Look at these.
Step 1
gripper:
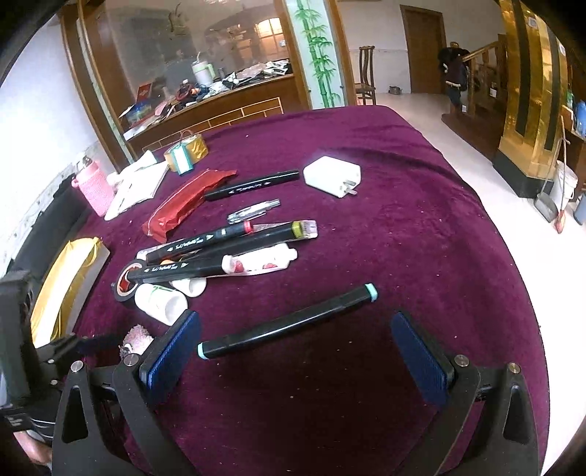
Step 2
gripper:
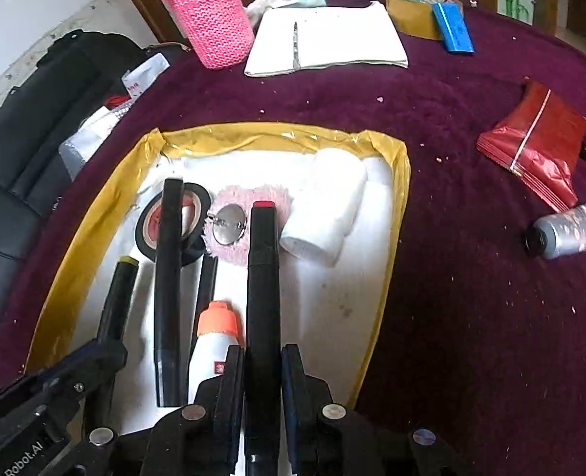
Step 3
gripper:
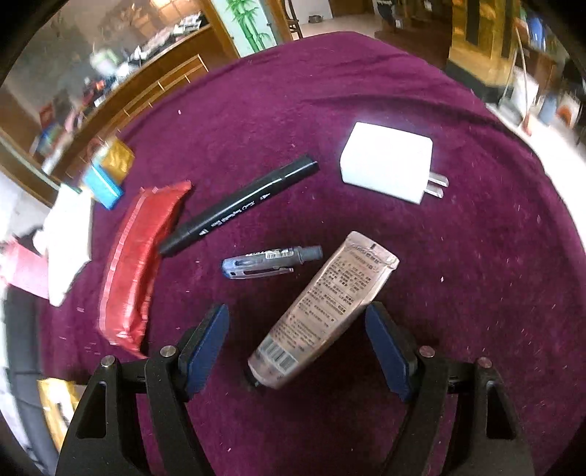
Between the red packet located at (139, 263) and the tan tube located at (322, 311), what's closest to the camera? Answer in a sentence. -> It looks like the tan tube is nearer.
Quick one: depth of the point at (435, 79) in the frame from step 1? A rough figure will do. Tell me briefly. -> Depth: 2811 millimetres.
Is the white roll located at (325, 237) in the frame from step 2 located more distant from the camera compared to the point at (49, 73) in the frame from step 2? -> No
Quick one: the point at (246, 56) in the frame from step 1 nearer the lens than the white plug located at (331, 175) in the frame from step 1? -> No
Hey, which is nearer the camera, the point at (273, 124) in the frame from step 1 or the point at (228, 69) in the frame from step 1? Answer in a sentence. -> Pretty sure it's the point at (273, 124) in the frame from step 1.
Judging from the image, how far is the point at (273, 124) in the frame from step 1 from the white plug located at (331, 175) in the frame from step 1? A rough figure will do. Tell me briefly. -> Around 382 millimetres, point to point.
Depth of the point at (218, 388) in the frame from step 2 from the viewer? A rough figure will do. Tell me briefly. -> Close to 90 millimetres.
